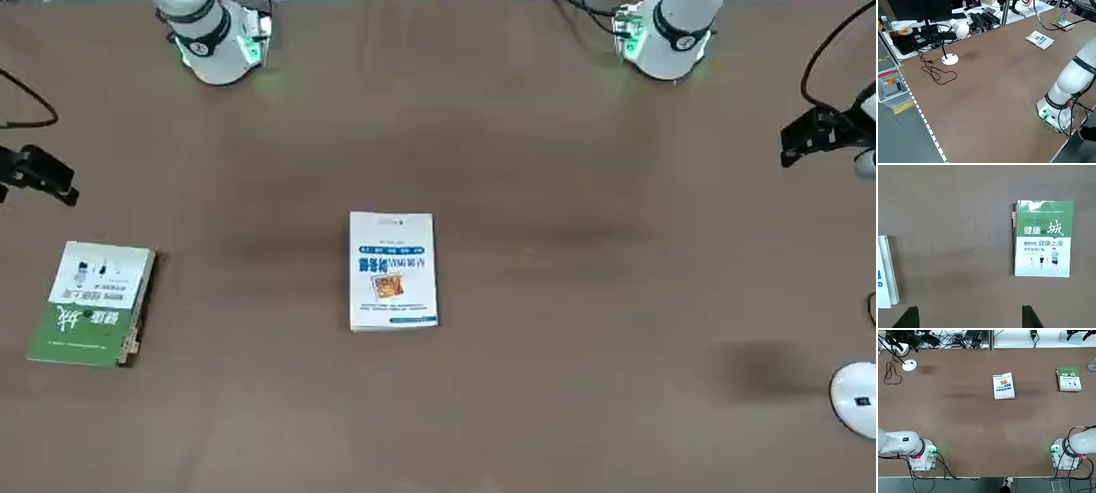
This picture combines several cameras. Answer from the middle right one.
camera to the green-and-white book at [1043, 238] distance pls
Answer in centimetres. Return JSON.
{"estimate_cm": 55.0}
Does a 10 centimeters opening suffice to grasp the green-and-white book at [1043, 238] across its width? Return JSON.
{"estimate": false}
